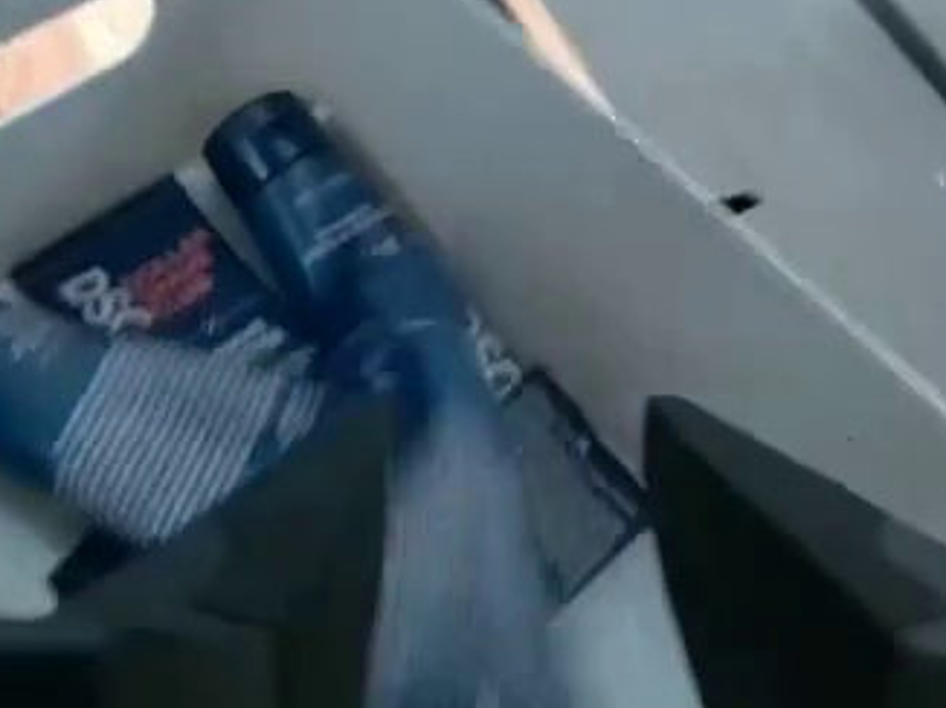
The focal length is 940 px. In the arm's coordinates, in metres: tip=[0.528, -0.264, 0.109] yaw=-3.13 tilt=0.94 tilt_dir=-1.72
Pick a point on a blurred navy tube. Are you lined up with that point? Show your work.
Blurred navy tube: at (445, 512)
Going straight down, the gripper lands at: (368, 629)
Gap right in the picture ≈ 0.008 m
Gap up in the picture ≈ 0.015 m
Picture right, in the arm's axes = (cos(yaw), sin(yaw)) = (cos(-3.13), sin(-3.13)) = (-1.000, -0.012)
Picture up, in the arm's axes = (-sin(yaw), cos(yaw)) = (0.012, -1.000)
Move = gap right × picture right + gap up × picture up = 0.008 × (-1.000, -0.012) + 0.015 × (0.012, -1.000) = (-0.008, -0.015) m
Goal = tip + move = (0.528, -0.264) + (-0.008, -0.015) = (0.520, -0.279) m
Distance to move = √((-0.008)² + (-0.015)²) = 0.017 m
Lined up (within 0.02 m)? 0.017 < 0.02, so yes
